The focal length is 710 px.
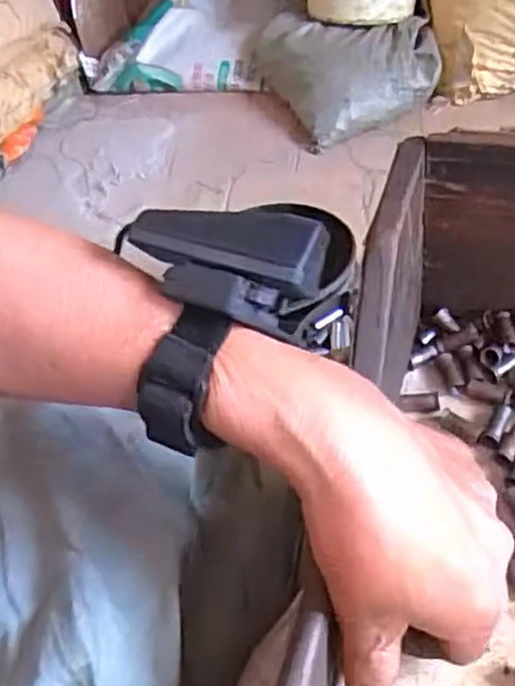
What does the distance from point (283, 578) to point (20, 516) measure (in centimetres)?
12.5

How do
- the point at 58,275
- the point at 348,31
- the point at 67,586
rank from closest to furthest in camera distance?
the point at 58,275, the point at 67,586, the point at 348,31

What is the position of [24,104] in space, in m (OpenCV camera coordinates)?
(-0.463, -0.481, 1.437)

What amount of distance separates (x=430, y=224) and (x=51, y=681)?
287mm

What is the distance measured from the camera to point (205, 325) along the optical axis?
26.0cm

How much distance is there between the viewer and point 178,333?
262 mm

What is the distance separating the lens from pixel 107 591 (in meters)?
0.316

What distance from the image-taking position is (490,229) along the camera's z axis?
0.394m

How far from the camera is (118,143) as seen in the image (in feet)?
5.065

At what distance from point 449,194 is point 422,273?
5.9 centimetres

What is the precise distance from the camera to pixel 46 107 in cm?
146.5

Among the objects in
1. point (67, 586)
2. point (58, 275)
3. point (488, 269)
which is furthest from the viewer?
point (488, 269)

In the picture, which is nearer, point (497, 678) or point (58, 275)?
point (58, 275)

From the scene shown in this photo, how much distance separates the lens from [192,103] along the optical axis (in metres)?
1.564

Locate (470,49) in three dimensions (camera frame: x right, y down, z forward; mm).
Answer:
(432, -598, 1371)

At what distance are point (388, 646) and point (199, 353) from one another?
134 mm

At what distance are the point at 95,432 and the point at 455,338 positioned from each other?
214 millimetres

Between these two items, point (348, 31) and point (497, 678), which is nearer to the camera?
point (497, 678)

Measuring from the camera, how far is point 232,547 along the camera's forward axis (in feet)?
1.198

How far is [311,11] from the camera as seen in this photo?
1.503 meters

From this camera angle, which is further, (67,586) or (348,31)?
(348,31)

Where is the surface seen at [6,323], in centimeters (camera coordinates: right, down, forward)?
(-9.1, -0.8, 27.3)

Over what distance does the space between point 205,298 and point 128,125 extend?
138.9cm
